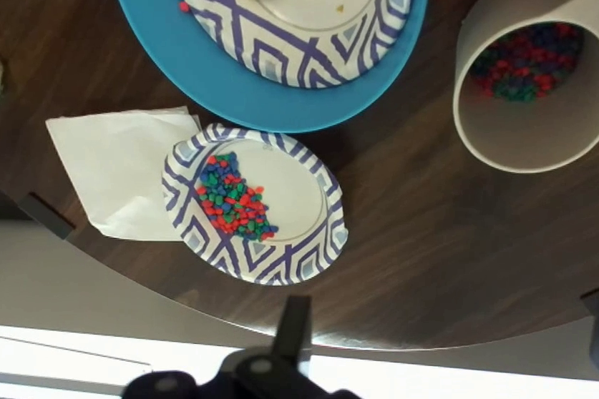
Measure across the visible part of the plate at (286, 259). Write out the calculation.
Real size ~ 14.6 cm
Edge pixels: (164, 191), (344, 220)
Size in the image = sqrt((344 - 164)**2 + (220 - 191)**2) = 182 px
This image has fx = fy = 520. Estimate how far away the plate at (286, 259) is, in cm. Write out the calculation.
Distance from the camera = focal length * real size / size in the image = 520 * 14.6 / 182 = 41.7 cm
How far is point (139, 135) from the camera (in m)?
0.43
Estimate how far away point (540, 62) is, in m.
0.34
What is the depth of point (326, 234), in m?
0.43
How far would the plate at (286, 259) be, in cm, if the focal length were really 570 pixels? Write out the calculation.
Distance from the camera = focal length * real size / size in the image = 570 * 14.6 / 182 = 45.7 cm
